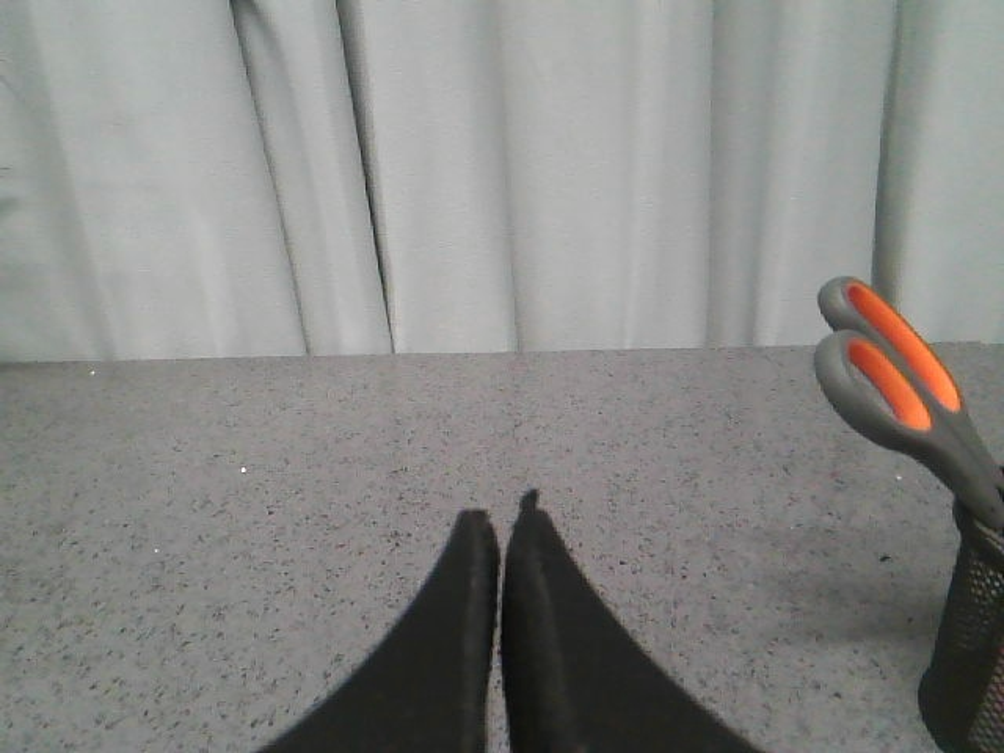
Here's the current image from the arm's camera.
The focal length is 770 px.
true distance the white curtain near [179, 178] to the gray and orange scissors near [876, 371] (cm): 51.2
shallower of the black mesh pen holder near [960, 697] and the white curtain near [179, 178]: black mesh pen holder
